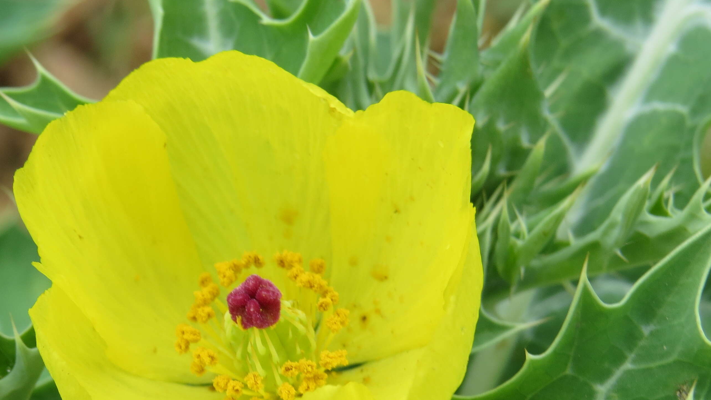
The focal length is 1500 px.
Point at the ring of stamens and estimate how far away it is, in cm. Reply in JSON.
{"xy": [264, 348], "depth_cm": 16.9}
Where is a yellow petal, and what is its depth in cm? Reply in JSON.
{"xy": [114, 231], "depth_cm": 16.2}
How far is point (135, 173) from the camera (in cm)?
16.0
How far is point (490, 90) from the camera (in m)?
0.16
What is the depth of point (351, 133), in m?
0.15
